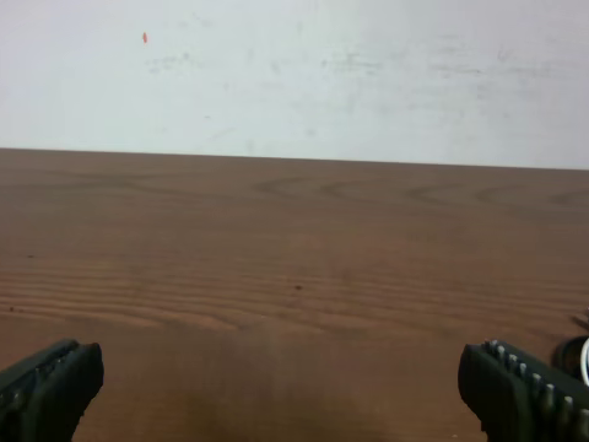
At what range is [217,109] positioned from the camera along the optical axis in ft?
1.904

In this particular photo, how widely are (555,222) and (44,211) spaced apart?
611 millimetres

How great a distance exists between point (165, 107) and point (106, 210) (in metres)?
0.194

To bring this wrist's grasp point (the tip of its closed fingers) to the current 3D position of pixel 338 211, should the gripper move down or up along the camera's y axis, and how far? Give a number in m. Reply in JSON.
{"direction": "up", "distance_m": 0.045}

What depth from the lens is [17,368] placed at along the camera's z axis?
7.3cm

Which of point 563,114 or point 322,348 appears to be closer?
point 322,348

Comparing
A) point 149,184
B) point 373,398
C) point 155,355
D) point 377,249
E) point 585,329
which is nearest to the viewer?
point 373,398

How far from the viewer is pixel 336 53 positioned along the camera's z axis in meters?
0.540

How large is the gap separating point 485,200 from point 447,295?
0.711ft

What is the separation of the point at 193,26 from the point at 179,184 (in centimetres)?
21.1

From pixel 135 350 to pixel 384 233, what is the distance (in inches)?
11.08

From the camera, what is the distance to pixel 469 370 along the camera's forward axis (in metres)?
0.104

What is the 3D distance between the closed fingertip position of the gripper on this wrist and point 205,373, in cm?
21.1

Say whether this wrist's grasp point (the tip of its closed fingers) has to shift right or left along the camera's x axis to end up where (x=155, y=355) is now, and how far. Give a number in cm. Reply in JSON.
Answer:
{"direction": "left", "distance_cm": 10.1}

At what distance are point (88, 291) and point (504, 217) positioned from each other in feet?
1.535

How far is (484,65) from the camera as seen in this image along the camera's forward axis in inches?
21.56

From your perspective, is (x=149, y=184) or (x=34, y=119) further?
(x=34, y=119)

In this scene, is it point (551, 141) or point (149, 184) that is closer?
point (149, 184)

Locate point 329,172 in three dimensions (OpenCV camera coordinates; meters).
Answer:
(0.050, -0.071, 0.583)

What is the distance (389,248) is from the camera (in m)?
0.427

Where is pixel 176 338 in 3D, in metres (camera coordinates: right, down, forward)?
(-0.093, 0.091, 0.308)

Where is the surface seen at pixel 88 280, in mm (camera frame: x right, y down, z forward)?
(-190, 55, 361)

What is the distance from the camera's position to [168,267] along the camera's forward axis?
38.3 cm

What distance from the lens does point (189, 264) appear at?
0.386 meters

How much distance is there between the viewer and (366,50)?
538 millimetres

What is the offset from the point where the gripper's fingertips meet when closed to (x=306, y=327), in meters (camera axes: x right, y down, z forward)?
(0.013, 0.052, 0.230)

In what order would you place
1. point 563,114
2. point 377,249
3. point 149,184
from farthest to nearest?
point 563,114 → point 149,184 → point 377,249
